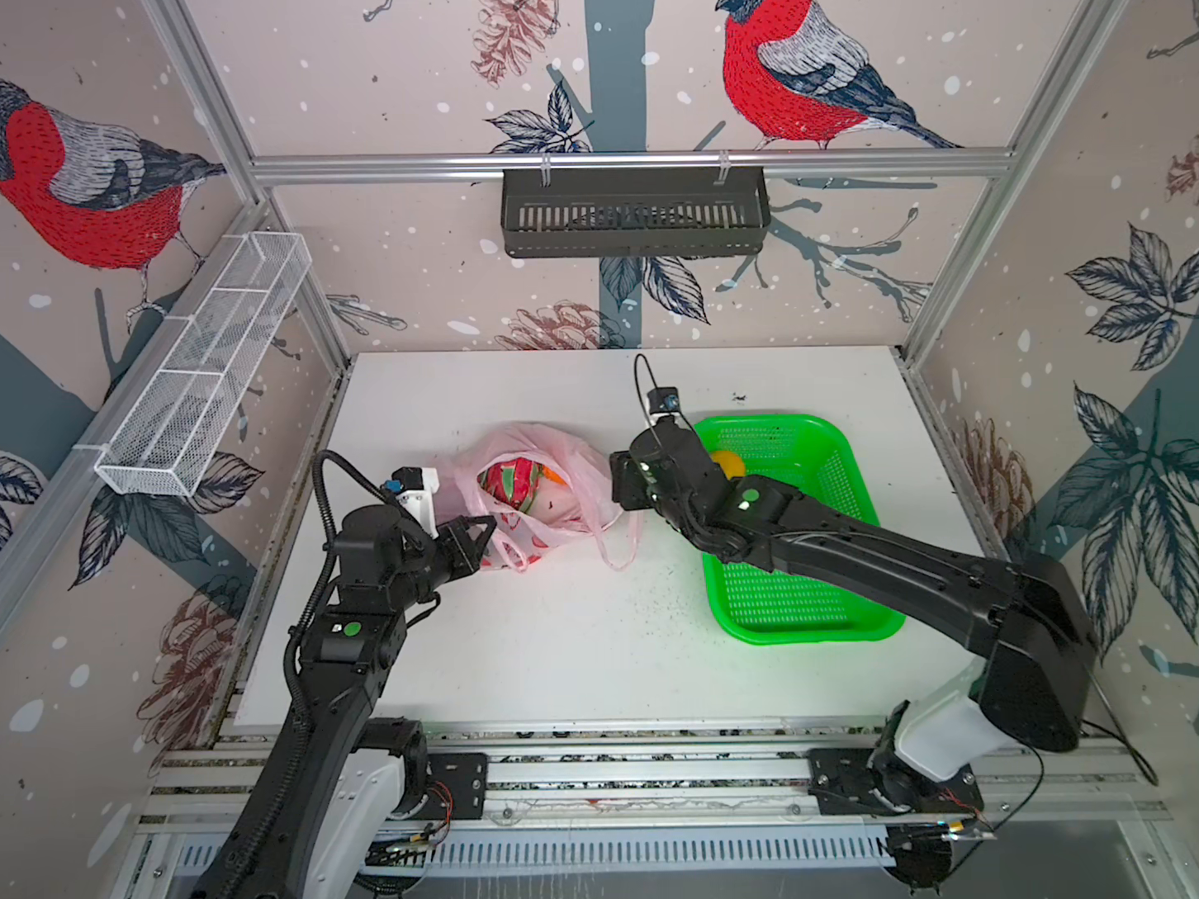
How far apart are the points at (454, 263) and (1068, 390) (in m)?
1.01
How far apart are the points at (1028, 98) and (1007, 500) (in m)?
0.63
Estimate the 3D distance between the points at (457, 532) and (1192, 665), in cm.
84.1
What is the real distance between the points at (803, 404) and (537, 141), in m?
0.69
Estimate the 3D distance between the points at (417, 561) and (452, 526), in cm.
5.4
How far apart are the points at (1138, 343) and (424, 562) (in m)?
0.90
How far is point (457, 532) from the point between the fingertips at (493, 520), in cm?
10.6
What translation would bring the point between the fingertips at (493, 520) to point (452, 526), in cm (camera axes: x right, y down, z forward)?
-2.9, -1.3, -10.4
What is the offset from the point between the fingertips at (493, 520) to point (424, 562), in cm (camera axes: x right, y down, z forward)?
-5.7, 2.4, -12.2
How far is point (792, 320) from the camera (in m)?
1.24
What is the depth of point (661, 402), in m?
0.70
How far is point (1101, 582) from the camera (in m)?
0.80
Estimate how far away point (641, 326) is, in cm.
125.7
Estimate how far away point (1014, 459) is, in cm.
97.6
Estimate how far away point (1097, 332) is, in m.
0.80
